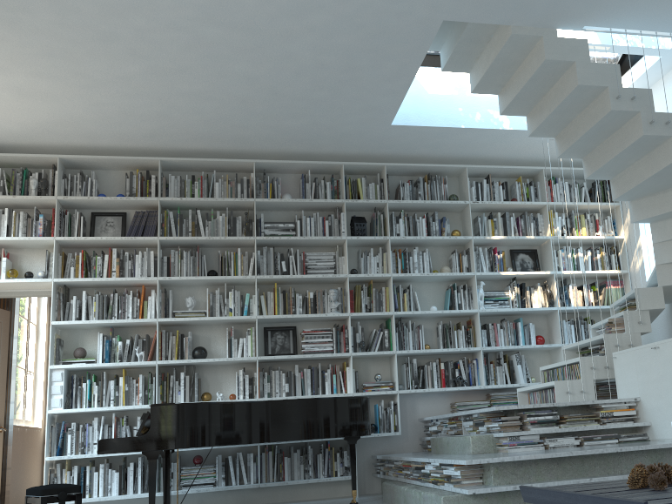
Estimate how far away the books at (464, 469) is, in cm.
473.5
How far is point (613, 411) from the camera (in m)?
5.61
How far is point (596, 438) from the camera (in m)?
5.39
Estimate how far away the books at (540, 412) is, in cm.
549.1
